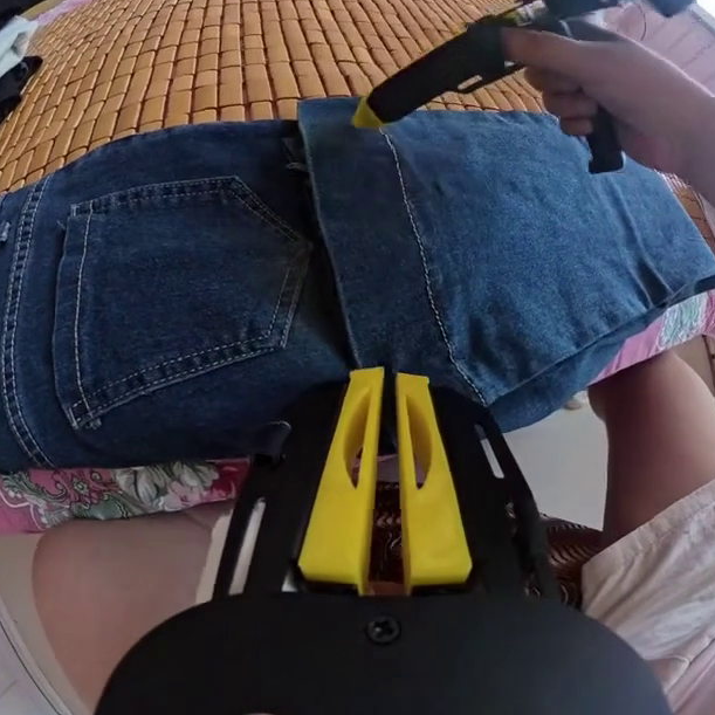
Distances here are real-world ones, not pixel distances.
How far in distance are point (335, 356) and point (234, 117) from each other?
0.726ft

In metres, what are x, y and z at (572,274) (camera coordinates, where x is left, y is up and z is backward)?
(-0.148, 0.060, -0.193)

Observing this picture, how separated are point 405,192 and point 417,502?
0.172m

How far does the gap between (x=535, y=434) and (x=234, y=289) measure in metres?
0.871

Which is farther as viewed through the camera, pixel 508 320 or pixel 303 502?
pixel 508 320

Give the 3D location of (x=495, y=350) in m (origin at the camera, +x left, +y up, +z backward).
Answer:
(-0.075, 0.004, -0.169)

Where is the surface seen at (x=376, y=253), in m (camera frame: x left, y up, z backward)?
(-0.009, 0.056, -0.171)

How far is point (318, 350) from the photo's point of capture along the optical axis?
165mm

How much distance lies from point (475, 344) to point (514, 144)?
18.3cm

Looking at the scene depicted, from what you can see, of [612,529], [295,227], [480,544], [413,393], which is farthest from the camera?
[612,529]

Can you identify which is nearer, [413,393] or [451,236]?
[413,393]

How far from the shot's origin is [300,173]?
190mm

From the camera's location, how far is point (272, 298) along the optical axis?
166 millimetres

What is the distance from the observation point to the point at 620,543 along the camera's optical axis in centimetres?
18.9

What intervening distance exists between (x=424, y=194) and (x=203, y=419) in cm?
17.3

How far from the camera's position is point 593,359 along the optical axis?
204mm

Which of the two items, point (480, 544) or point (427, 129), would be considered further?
point (427, 129)

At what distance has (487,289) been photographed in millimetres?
174

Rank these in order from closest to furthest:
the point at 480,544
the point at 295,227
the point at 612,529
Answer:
the point at 480,544
the point at 295,227
the point at 612,529

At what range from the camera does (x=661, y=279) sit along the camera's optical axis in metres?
0.212

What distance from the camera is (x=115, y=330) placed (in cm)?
13.9

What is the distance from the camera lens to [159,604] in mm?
157

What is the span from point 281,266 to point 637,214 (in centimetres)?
33.2
